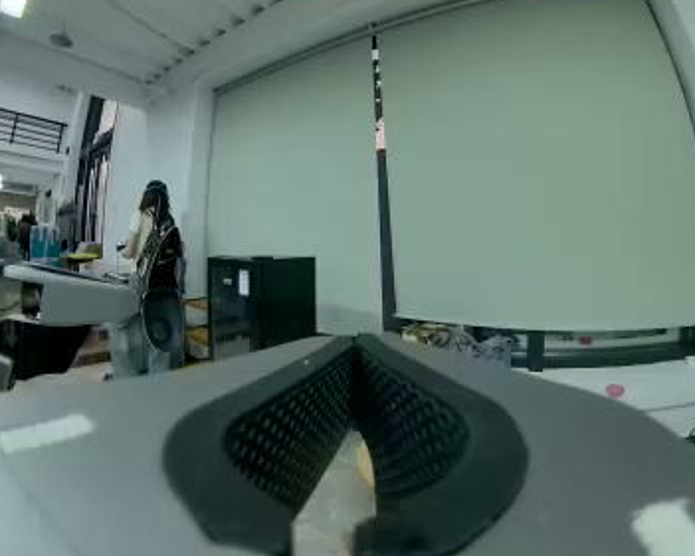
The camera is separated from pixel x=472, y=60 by 4 feet.
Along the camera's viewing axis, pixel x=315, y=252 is 6 feet out.
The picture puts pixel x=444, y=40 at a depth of 4 feet.
